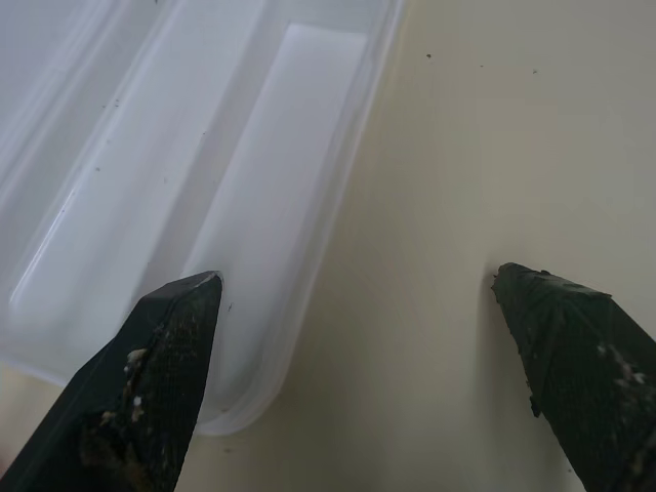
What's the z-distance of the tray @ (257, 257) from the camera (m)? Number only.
0.115
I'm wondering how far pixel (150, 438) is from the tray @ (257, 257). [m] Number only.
0.059
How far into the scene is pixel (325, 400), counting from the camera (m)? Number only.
0.100
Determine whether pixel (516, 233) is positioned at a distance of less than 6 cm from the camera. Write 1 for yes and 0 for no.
0
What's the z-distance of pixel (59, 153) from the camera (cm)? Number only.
13.6
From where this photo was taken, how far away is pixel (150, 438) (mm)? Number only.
62
